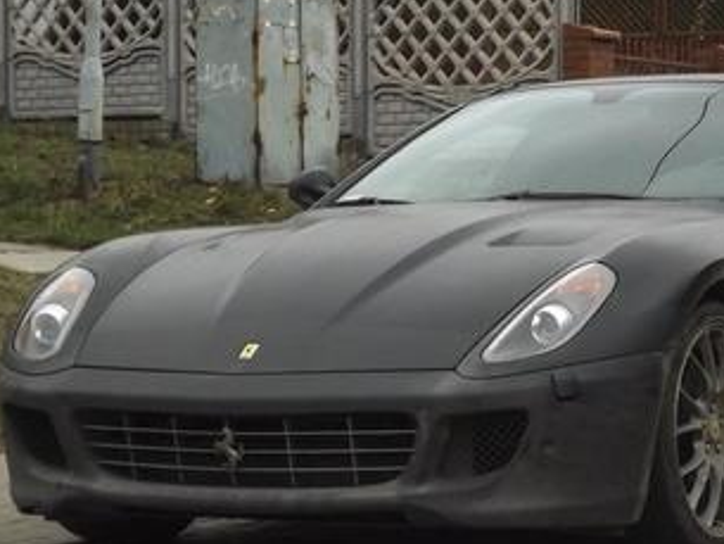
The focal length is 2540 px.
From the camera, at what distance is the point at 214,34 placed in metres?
19.2

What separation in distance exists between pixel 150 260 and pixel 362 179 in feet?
3.57

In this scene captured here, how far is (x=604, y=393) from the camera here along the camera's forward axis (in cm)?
618

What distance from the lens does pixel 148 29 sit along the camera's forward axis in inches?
916

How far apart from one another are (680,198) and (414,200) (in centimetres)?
80

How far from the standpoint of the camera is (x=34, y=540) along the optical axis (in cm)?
728

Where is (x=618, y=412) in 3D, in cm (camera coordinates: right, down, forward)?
(63, 34, 620)

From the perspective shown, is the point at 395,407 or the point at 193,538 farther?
the point at 193,538

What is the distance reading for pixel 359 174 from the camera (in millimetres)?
7927

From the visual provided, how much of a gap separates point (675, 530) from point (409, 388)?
2.69ft

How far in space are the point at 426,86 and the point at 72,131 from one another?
3320mm

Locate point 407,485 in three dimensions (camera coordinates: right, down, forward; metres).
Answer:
(0.11, 0.52, 6.13)

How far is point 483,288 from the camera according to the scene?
634 cm

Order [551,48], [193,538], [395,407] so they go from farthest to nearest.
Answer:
[551,48]
[193,538]
[395,407]

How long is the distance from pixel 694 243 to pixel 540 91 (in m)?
1.60

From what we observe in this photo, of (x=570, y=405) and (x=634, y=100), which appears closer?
(x=570, y=405)

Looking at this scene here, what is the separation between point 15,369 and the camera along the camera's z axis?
6779 mm

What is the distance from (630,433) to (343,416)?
71 centimetres

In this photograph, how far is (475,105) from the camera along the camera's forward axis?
8165mm

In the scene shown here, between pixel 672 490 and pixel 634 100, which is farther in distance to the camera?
pixel 634 100

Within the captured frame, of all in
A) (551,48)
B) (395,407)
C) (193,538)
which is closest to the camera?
(395,407)

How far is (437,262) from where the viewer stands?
6.53m

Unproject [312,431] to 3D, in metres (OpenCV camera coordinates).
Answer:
(-0.12, 0.39, 6.23)
